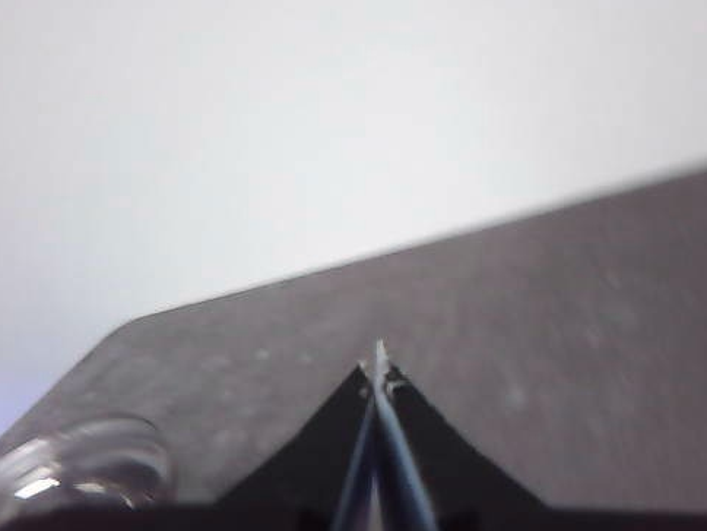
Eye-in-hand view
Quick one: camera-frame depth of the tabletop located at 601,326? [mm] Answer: About 569 millimeters.
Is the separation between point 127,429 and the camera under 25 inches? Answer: Yep.
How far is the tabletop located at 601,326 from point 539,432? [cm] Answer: About 12.7 centimeters.
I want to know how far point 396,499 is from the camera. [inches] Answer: About 3.9 inches.
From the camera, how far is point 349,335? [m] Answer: About 0.761 meters.
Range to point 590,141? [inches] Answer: About 30.0 inches.
